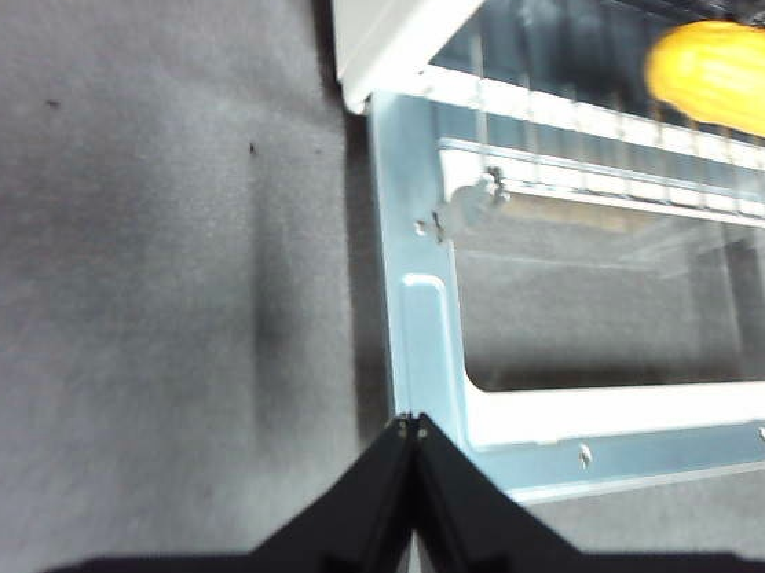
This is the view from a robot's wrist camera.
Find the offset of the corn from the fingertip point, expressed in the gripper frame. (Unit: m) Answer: right: 0.15, up: 0.07, forward: 0.19
